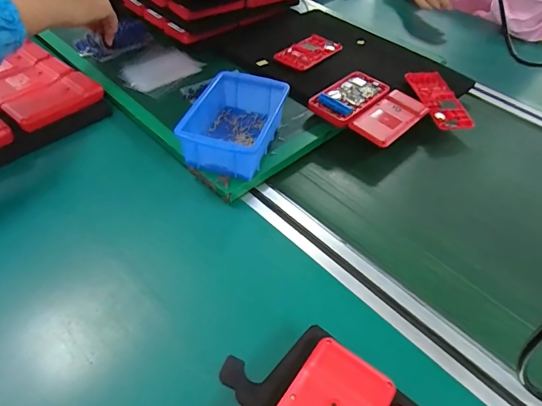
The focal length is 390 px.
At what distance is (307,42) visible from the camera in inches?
26.80

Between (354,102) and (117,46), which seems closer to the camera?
(354,102)

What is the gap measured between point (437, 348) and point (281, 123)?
0.331 metres

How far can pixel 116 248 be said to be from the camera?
1.615 ft

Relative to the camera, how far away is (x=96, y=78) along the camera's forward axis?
1.861 feet

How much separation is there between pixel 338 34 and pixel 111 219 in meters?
0.508

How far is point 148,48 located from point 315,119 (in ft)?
1.030

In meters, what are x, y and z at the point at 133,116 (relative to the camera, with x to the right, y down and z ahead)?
(-0.188, -0.118, 0.537)

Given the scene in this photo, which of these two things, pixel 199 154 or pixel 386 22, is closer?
pixel 199 154

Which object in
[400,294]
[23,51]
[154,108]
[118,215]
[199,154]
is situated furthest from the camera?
[23,51]

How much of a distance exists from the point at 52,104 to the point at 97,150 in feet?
0.345

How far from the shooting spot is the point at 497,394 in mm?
336

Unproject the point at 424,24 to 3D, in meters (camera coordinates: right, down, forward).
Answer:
(0.342, -0.399, 0.879)

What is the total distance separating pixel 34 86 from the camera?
1.866ft

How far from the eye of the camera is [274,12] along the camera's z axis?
2.446 feet

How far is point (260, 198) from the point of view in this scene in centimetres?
47.0

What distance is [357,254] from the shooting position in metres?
0.428

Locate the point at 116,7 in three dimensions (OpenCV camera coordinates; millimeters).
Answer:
(-287, -361, 729)

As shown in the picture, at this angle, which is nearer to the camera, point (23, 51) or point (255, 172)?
point (255, 172)

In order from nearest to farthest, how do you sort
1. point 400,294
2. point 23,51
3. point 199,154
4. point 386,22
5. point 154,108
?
point 400,294 < point 199,154 < point 154,108 < point 23,51 < point 386,22

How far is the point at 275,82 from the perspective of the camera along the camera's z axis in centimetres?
51.9

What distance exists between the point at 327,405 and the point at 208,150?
28.3 cm

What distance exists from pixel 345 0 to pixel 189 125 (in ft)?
2.281
